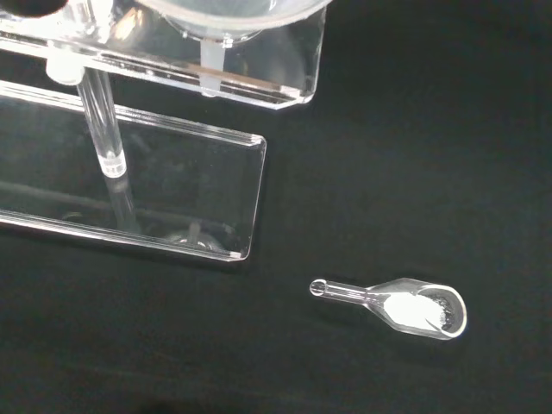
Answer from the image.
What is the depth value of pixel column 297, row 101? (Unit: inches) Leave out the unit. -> 7.6
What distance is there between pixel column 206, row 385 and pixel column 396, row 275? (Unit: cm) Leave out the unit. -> 14.9
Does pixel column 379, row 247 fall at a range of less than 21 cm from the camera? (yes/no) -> No
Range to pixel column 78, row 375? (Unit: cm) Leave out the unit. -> 31.3
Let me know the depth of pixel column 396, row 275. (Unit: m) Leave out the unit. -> 0.372
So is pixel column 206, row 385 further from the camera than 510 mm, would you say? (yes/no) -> No
